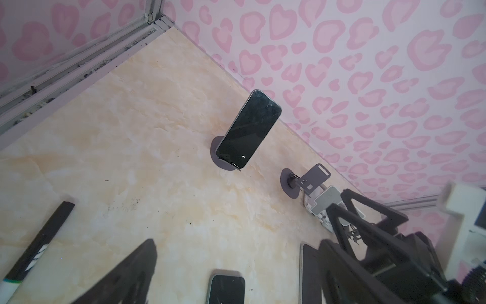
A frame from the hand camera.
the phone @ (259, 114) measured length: 143 millimeters
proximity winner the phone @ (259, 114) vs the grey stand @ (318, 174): the phone
